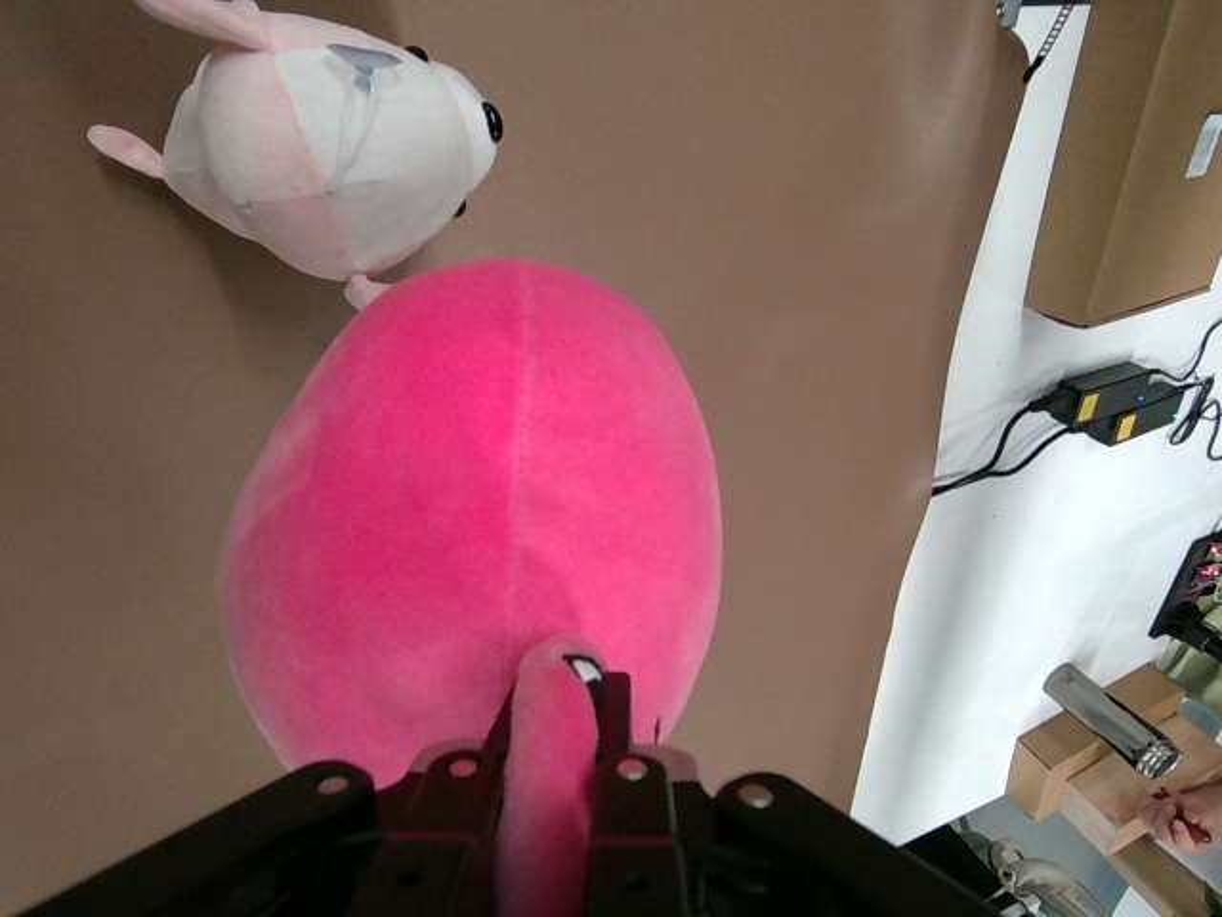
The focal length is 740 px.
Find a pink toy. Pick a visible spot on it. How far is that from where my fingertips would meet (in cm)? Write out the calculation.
Where the fingertips would meet: pixel (570, 746), depth: about 16.4 cm
Pink toy: pixel (482, 495), depth: about 17.3 cm
Forward = object depth - fingertip depth = 17.3 - 16.4 = 0.9 cm
Right of the fingertips: about -2.1 cm
Down from the fingertips: about -5.5 cm
Straight-line distance = sqrt(forward^2 + right^2 + down^2) = sqrt(0.9^2 + (-2.1)^2 + (-5.5)^2) = 6.0 cm
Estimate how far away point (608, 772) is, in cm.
11.6
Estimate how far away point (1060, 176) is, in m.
0.63
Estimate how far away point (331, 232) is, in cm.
28.0
